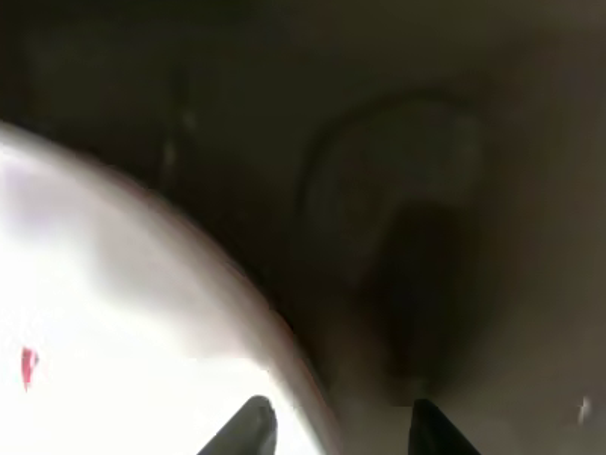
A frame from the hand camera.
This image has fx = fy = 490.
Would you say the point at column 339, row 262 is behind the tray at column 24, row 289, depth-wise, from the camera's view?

no

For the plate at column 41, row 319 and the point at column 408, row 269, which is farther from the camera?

the plate at column 41, row 319

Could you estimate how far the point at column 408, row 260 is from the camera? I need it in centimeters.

approximately 9.2 cm

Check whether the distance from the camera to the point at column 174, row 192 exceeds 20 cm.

no

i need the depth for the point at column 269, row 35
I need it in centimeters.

approximately 9.7 cm

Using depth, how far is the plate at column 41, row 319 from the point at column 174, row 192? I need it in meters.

approximately 0.046 m

